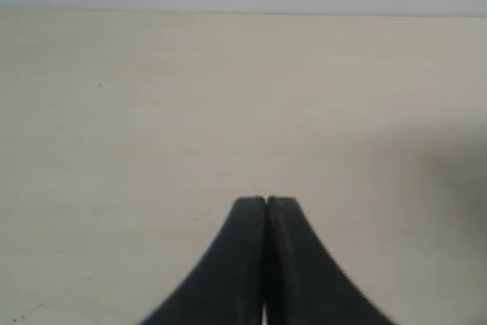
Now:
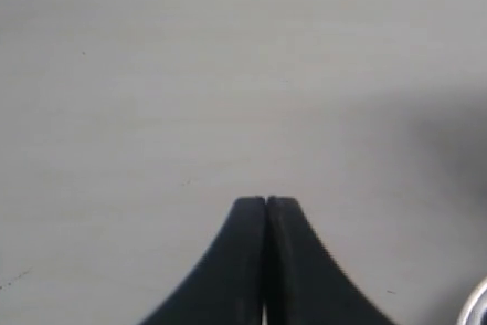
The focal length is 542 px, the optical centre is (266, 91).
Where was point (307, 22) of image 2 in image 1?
[320, 58]
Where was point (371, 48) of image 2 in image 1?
[383, 84]
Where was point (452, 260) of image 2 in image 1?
[465, 301]
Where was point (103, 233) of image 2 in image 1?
[116, 267]
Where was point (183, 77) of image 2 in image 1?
[198, 111]
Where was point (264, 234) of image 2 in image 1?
on the gripper
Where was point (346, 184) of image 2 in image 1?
[358, 220]
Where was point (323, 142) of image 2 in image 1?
[335, 177]
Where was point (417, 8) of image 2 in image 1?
[429, 45]
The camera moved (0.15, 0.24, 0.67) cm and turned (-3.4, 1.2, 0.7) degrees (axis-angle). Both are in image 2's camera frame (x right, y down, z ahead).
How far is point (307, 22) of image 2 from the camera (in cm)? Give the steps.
In image 1: (320, 58)
Lens distortion: small
Without the rotation = (320, 58) rotated by (3.4, -1.2, -0.7) degrees = (308, 25)
Disparity in y = 25 − 22 = 3 px, too small to triangulate
Depth by eye ≈ 57.7 cm
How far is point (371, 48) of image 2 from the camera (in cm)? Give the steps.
In image 1: (383, 84)
Lens distortion: small
Without the rotation = (383, 84) rotated by (3.4, -1.2, -0.7) degrees = (371, 51)
Disparity in y = 51 − 48 = 3 px, too small to triangulate
Depth by eye ≈ 53.9 cm
